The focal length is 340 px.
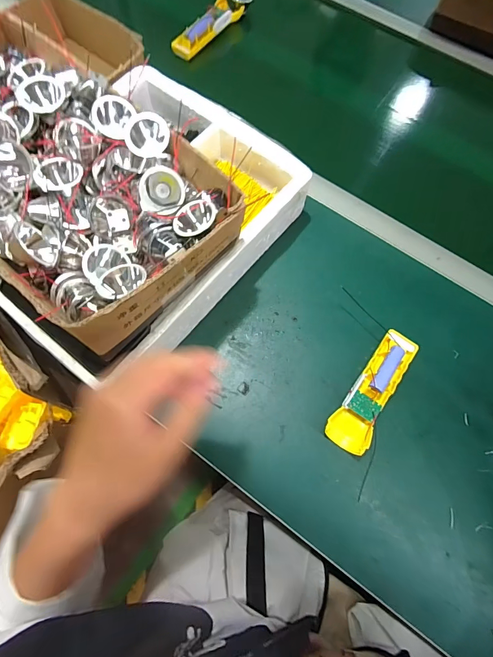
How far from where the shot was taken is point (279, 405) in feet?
1.404

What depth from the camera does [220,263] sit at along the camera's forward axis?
1.318ft

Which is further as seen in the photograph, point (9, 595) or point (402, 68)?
point (402, 68)

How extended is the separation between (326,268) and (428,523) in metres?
0.340

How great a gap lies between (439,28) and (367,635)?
3.274 ft

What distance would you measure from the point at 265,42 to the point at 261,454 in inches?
50.09

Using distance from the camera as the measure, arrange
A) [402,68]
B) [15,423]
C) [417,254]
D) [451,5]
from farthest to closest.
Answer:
1. [402,68]
2. [451,5]
3. [417,254]
4. [15,423]

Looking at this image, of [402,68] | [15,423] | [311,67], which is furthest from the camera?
[311,67]

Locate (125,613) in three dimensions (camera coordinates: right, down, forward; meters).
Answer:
(-0.092, 0.218, 0.259)

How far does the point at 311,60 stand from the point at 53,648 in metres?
1.398

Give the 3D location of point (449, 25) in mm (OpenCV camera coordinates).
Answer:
(385, -575, 644)

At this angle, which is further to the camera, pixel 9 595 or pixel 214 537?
pixel 214 537

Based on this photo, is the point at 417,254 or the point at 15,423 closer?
the point at 15,423

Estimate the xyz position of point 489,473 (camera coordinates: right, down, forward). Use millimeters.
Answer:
(287, 171, 402)

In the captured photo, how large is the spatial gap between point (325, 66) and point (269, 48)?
197 mm

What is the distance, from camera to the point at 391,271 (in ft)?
1.620

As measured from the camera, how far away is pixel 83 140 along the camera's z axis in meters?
0.361

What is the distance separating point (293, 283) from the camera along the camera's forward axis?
48.6 centimetres

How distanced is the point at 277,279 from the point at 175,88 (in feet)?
1.040

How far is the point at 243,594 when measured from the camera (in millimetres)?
392

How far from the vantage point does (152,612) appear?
26.6 cm

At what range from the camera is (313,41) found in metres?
1.039

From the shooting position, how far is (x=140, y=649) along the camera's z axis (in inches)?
9.71
